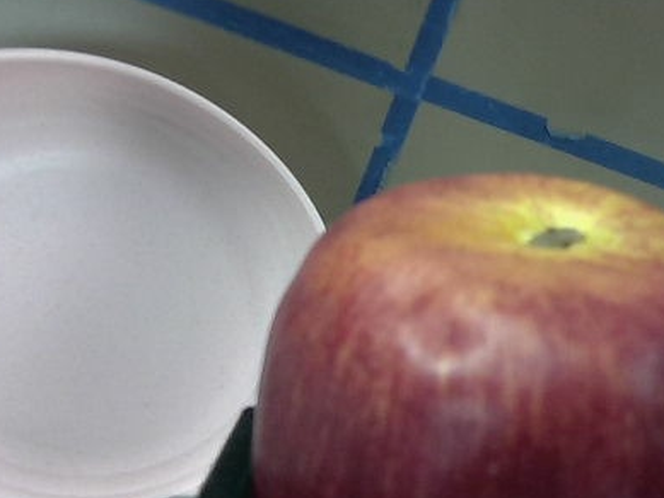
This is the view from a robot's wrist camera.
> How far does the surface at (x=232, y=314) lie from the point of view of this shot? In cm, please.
About 32.1 cm from the camera.
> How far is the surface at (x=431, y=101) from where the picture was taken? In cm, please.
About 30.0 cm from the camera.
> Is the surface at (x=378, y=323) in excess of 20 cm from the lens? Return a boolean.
false
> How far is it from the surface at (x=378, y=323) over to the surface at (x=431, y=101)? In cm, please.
Roughly 20.8 cm.
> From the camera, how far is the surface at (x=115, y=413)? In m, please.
It's about 0.333 m away.
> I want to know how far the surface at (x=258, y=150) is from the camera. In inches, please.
The camera is 10.8 in from the surface at (x=258, y=150).
